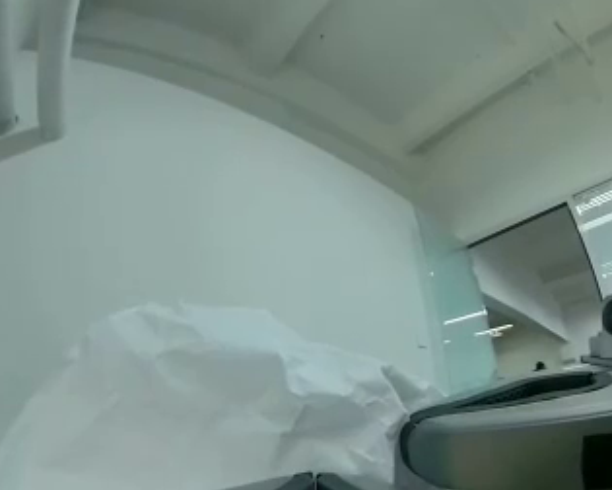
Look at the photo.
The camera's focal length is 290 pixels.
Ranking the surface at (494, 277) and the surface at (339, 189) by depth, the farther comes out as the surface at (494, 277).
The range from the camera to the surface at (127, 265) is 2.7 ft.
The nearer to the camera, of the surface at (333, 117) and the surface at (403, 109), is the surface at (333, 117).
